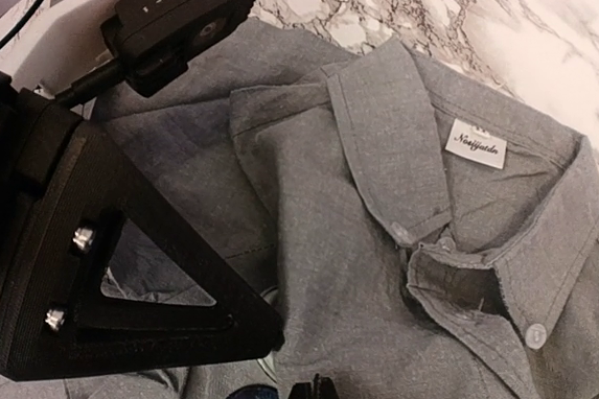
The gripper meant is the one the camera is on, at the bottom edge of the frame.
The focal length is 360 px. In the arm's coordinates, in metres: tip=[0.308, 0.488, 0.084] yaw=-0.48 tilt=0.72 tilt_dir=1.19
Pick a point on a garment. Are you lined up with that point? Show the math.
Garment: at (462, 292)
Going straight down, the gripper lands at: (317, 363)
Gap right in the image ~ 0.063 m
Gap up in the image ~ 0.031 m
Image right, in the arm's axes = (cos(yaw), sin(yaw)) = (cos(-0.48), sin(-0.48)) = (0.887, -0.462)
Image up, in the arm's axes = (-sin(yaw), cos(yaw)) = (0.462, 0.887)
Move = gap right * image right + gap up * image up = 0.063 * (0.887, -0.462) + 0.031 * (0.462, 0.887) = (0.070, -0.002) m
New position = tip + move = (0.308, 0.488) + (0.070, -0.002) = (0.378, 0.486) m
Distance to move = sqrt(0.070**2 + (-0.002)**2) = 0.070 m
Lined up (within 0.02 m)? 0.070 >= 0.02, so no
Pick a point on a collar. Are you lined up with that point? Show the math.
Collar: at (388, 94)
Going straight down, the gripper lands at: (317, 363)
Gap right in the image ~ 0.037 m
Gap up in the image ~ 0.123 m
Image right, in the arm's axes = (cos(yaw), sin(yaw)) = (cos(-0.48), sin(-0.48)) = (0.887, -0.462)
Image up, in the arm's axes = (-sin(yaw), cos(yaw)) = (0.462, 0.887)
Move = gap right * image right + gap up * image up = 0.037 * (0.887, -0.462) + 0.123 * (0.462, 0.887) = (0.090, 0.092) m
New position = tip + move = (0.308, 0.488) + (0.090, 0.092) = (0.398, 0.580) m
Distance to move = sqrt(0.090**2 + 0.092**2) = 0.129 m
Lined up (within 0.02 m)? 0.129 >= 0.02, so no
